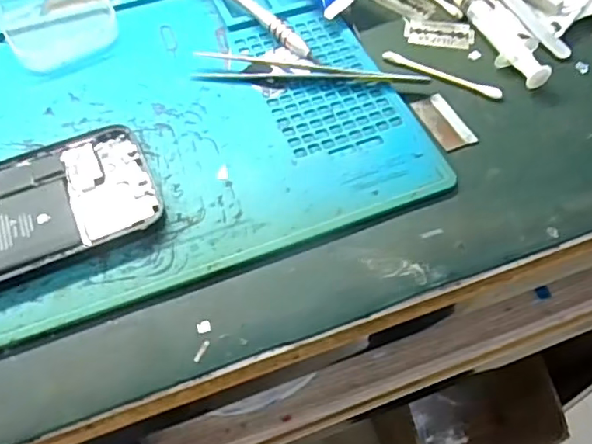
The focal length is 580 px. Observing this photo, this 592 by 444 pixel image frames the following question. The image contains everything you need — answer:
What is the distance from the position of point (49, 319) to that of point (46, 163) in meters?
0.085

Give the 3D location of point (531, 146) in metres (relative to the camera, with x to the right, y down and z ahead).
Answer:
(0.124, -0.040, 0.304)

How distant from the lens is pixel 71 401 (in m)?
0.232

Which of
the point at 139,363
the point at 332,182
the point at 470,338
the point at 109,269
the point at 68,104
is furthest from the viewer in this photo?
the point at 470,338

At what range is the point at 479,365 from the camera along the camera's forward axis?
0.400 metres

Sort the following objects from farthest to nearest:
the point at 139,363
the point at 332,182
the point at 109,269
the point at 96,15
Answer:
1. the point at 96,15
2. the point at 332,182
3. the point at 109,269
4. the point at 139,363

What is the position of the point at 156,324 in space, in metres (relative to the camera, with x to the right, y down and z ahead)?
(-0.060, 0.044, 0.248)

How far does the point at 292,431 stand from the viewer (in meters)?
0.373

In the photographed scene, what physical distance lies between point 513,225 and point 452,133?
6.3 cm

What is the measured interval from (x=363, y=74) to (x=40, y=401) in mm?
235

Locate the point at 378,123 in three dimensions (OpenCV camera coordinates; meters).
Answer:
(0.045, -0.054, 0.312)

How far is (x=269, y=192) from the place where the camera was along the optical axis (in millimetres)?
286

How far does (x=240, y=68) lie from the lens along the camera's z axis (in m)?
0.337

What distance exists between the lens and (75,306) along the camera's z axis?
251 millimetres

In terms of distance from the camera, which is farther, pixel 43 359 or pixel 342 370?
pixel 342 370

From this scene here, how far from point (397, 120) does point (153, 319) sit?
16.4cm

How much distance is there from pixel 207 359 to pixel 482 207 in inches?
5.85

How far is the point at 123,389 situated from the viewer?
0.766 feet

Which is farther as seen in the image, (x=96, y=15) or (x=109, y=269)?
(x=96, y=15)

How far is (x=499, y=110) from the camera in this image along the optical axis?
31.8 cm

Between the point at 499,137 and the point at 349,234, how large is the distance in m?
0.102

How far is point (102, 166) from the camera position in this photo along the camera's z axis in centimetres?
29.0
